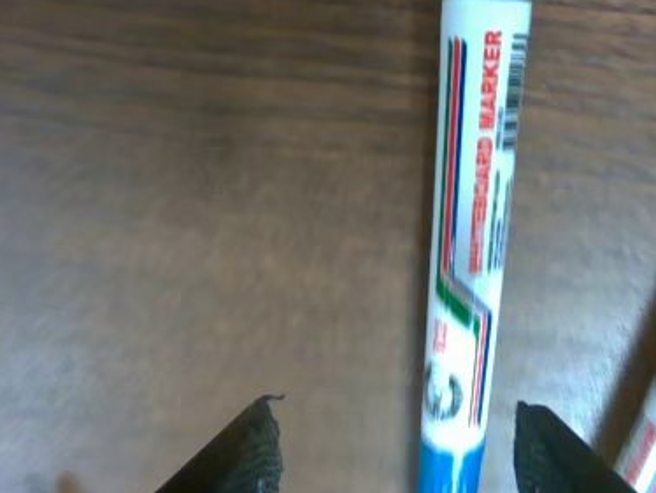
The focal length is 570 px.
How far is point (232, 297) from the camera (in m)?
0.14
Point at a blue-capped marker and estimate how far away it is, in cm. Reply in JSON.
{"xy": [484, 14], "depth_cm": 9.7}
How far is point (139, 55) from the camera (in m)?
0.12
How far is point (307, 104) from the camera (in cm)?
12.0
